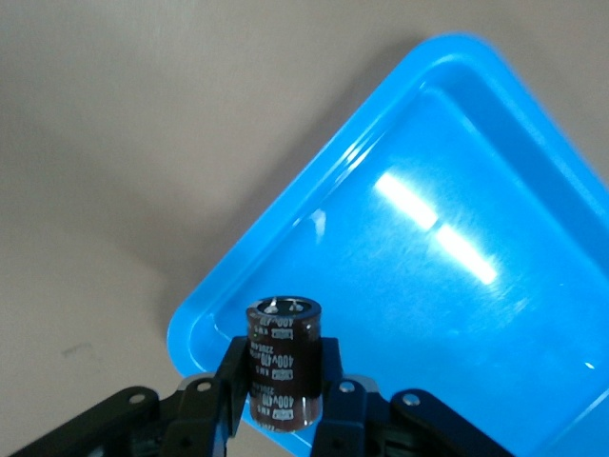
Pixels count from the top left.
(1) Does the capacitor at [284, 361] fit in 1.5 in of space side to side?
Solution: yes
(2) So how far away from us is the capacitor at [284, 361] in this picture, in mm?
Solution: approximately 132 mm
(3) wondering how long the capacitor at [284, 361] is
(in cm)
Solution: approximately 5.1 cm
